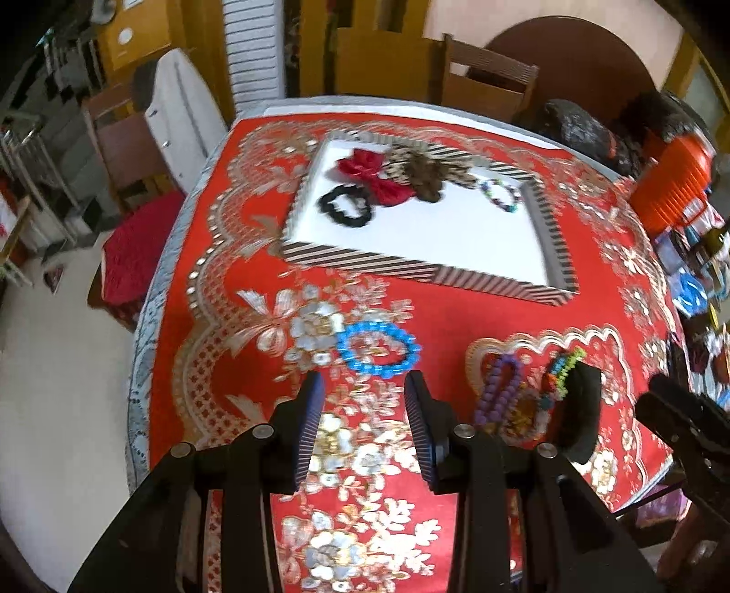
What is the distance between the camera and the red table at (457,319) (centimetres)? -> 26.8 centimetres.
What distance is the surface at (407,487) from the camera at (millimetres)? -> 194 millimetres.
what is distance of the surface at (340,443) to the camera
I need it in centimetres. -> 20.7 centimetres.
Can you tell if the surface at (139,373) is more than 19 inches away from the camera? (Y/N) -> N.
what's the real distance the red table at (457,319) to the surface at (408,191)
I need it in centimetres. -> 17.3 centimetres.
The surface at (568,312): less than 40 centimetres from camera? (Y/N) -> Y.
